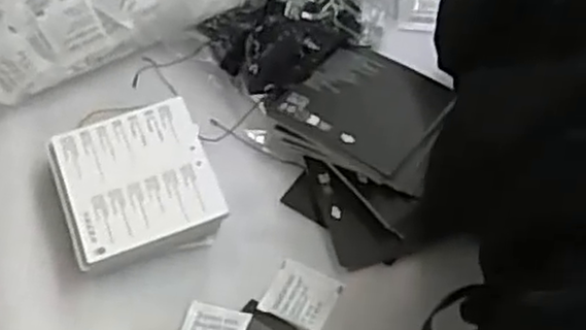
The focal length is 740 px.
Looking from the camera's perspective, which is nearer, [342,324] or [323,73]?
[342,324]

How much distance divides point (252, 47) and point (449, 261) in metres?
0.205

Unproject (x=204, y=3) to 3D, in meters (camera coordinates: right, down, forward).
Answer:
(-0.065, -0.119, 0.560)

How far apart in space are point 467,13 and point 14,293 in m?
0.347

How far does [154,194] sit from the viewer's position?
0.483 metres

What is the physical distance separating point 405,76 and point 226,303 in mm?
202

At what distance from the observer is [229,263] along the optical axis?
0.485 m

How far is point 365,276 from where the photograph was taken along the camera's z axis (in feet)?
1.566

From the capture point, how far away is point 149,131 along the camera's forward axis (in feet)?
1.664

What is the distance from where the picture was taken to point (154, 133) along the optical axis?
1.662 feet

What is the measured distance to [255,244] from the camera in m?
0.492

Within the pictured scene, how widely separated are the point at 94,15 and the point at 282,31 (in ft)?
0.443

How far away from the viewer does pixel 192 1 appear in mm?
553

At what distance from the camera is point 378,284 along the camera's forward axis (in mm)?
475

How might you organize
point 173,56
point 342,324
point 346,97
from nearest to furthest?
point 342,324, point 346,97, point 173,56

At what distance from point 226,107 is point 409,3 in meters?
0.171

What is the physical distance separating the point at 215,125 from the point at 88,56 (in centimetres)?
10.3

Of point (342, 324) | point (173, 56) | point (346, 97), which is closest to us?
point (342, 324)

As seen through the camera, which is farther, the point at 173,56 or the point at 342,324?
the point at 173,56

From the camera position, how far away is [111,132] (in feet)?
1.666

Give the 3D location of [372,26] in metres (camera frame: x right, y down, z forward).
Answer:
(0.062, -0.107, 0.576)

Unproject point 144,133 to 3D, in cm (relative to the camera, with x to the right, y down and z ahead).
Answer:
(-9.9, -2.1, 50.7)
